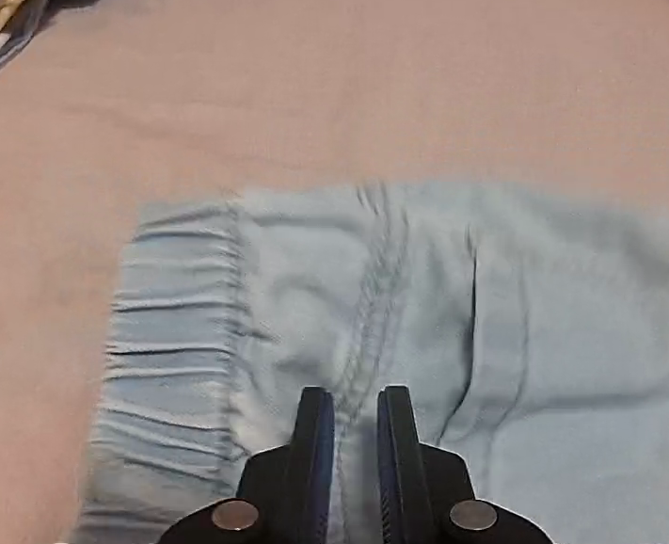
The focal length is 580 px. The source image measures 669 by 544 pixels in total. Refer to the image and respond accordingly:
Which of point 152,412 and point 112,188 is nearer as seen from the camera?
point 152,412

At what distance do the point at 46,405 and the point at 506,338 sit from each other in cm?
12.5

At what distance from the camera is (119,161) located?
211 mm

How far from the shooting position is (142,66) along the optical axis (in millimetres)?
259

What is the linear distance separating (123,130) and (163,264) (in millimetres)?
115

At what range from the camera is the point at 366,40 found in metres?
0.293

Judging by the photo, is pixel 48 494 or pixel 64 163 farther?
pixel 64 163

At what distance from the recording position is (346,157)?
0.727ft

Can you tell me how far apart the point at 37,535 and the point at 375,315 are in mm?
102

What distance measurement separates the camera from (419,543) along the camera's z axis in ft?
0.244

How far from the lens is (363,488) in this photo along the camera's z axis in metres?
0.115

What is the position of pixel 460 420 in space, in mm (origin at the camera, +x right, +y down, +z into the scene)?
(30, 36, 133)

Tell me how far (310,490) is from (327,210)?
0.082 m

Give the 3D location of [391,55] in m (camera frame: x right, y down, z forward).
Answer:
(0.029, -0.113, 0.285)

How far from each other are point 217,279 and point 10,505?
81mm

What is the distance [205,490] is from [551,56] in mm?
307

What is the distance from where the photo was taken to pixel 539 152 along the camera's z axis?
0.239m

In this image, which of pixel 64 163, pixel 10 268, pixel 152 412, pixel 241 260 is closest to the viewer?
pixel 152 412

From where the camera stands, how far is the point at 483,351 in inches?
5.51

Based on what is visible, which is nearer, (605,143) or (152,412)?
(152,412)

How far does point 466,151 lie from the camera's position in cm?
23.3

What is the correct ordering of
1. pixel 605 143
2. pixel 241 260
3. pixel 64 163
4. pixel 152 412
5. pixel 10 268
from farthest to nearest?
pixel 605 143
pixel 64 163
pixel 10 268
pixel 241 260
pixel 152 412

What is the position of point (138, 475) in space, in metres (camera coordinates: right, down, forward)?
(-0.038, 0.040, 0.104)
